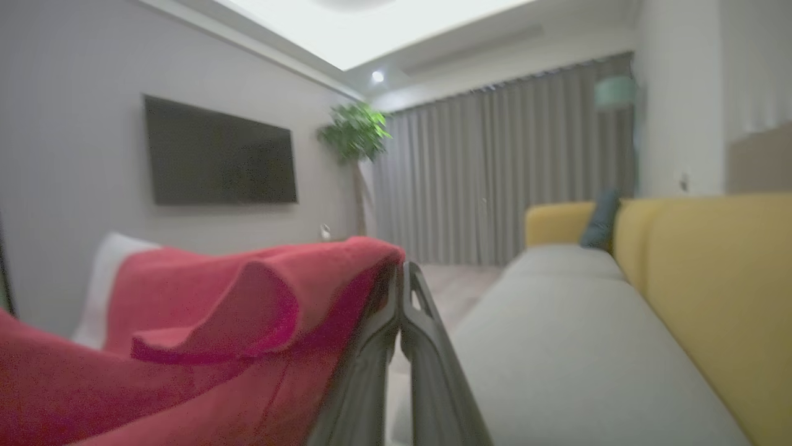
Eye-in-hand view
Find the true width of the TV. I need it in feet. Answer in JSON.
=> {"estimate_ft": 2.5}
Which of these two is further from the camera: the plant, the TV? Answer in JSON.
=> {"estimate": "plant"}
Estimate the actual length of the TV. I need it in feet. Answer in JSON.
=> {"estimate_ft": 4.0}
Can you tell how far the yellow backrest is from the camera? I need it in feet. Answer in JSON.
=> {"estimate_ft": 2.1}
